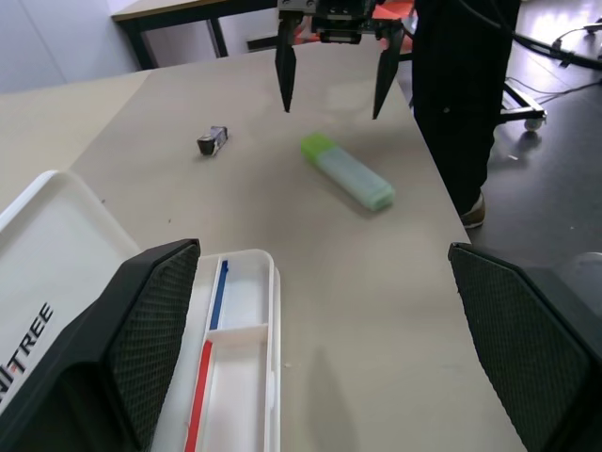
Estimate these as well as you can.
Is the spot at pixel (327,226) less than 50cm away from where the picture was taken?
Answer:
yes
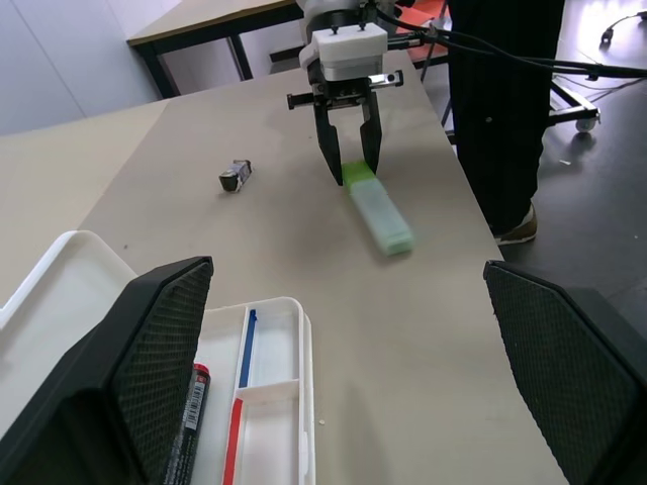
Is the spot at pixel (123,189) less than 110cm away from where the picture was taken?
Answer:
yes
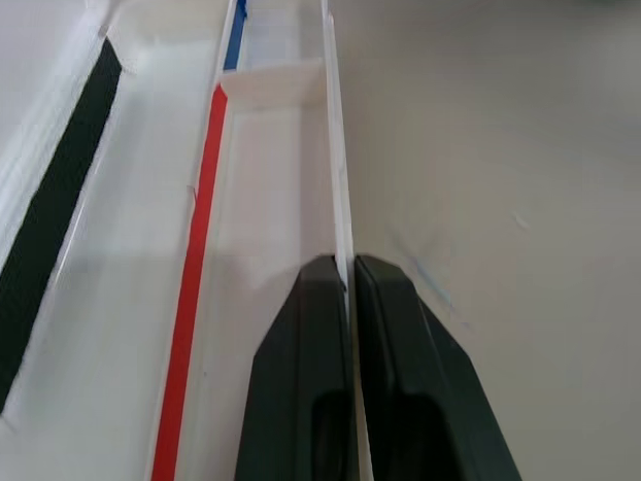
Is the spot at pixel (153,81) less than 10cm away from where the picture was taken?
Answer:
no
